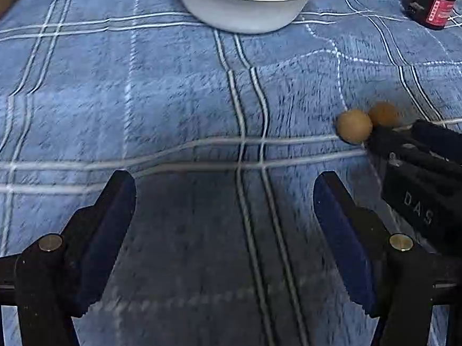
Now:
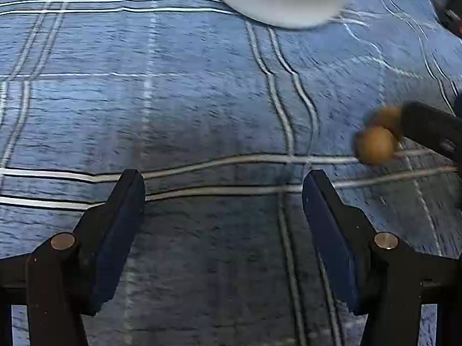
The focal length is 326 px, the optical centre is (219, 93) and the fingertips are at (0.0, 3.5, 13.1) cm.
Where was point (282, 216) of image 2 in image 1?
[241, 188]
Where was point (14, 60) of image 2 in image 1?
[17, 77]
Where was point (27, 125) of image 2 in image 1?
[32, 129]
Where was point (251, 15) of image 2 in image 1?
[217, 25]
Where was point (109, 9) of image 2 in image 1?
[96, 29]
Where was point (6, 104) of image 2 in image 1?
[13, 113]
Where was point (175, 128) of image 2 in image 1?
[150, 123]
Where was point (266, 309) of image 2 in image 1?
[228, 265]
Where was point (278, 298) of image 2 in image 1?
[239, 255]
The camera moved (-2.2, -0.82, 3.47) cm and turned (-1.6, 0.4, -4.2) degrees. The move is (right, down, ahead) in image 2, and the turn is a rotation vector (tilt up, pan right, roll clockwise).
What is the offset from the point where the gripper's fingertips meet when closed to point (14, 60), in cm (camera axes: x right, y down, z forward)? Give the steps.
Match in image 1: (17, 77)
Lens distortion: too large to triangulate
Depth ≈ 18.2 cm
Right of the camera ≈ -13.4 cm
Down from the camera ≈ -2.2 cm
From the fingertips = (right, down, depth) - fingertips = (-13.4, -2.2, 18.2) - (0.0, 3.5, 13.1) = (-13.4, -5.7, 5.1) cm
Would closing now pinch that exact spot? no
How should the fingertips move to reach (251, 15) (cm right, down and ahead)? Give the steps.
Match in image 1: (217, 25)
Lens distortion: small
Without the rotation = (217, 25) rotated by (1.6, -0.4, 4.2) degrees = (220, 15)
Shift in x = 220 - 251 = -31 px
Pixels from centre = 220 - 219 = 1 px
Depth = (focal length * move right - pixels from centre * move ahead) / shift = (326 * (-2.2) - 1 * 3.47) / (-31) = (-717.2 - 3.47) / (-31) = -720.67 / (-31) = 23.2 cm
Right of the camera ≈ 2.4 cm
Down from the camera ≈ -5.7 cm
From the fingertips = (right, down, depth) - fingertips = (2.4, -5.7, 23.2) - (0.0, 3.5, 13.1) = (2.4, -9.2, 10.1) cm
Would closing now pinch that exact spot? no
